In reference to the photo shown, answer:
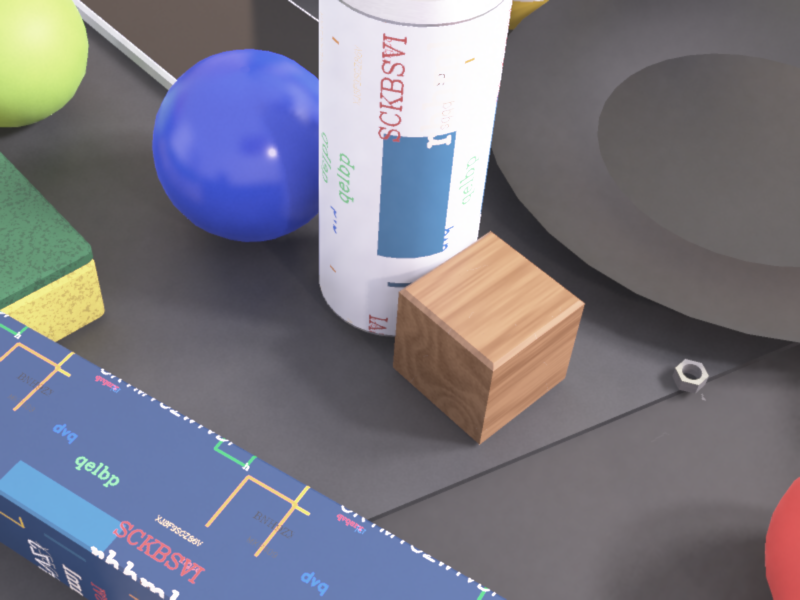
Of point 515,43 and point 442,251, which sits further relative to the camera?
point 515,43

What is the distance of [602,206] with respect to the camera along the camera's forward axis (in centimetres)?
42.7

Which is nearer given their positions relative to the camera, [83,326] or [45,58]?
[83,326]

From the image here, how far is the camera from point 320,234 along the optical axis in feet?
1.247

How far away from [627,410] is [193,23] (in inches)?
9.90

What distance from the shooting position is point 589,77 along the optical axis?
48.1cm

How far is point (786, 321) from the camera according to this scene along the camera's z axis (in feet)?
1.267

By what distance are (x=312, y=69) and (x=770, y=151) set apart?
18.9 centimetres

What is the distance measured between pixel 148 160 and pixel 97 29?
85 millimetres

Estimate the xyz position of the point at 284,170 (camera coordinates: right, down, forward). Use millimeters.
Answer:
(-38, -42, 376)

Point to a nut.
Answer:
[693, 370]

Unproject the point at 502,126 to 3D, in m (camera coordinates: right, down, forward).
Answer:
(0.040, -0.067, 0.444)

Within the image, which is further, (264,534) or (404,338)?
(404,338)

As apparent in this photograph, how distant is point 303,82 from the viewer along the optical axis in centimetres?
38.5

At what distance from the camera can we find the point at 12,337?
338 mm

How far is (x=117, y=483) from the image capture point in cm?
30.8

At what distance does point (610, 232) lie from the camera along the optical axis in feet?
1.360

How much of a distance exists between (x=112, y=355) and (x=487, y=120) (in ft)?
0.485
